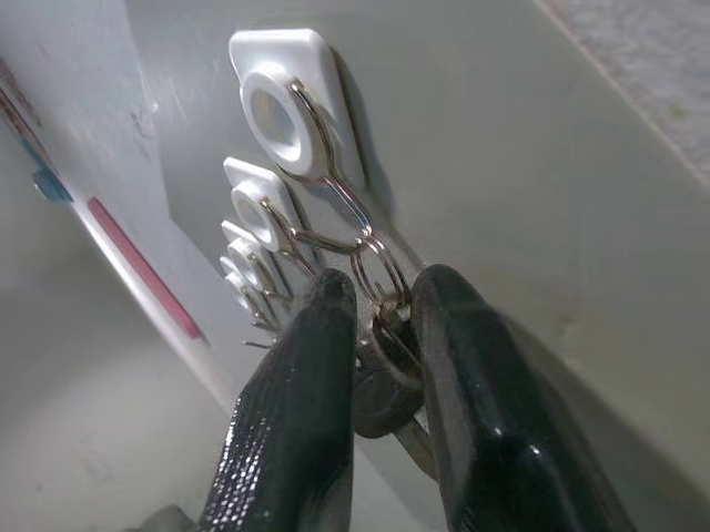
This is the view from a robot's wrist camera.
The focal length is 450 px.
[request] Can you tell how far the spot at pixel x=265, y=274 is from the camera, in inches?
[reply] Depth: 8.8 inches.
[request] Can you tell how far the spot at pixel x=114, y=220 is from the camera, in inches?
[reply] Depth: 26.3 inches.
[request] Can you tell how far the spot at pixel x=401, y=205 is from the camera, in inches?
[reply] Depth: 4.1 inches.
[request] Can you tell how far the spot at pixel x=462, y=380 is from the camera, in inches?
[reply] Depth: 2.8 inches.
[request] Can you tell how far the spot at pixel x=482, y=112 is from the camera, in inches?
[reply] Depth: 2.9 inches.
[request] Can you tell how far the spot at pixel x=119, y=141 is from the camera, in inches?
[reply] Depth: 13.0 inches.
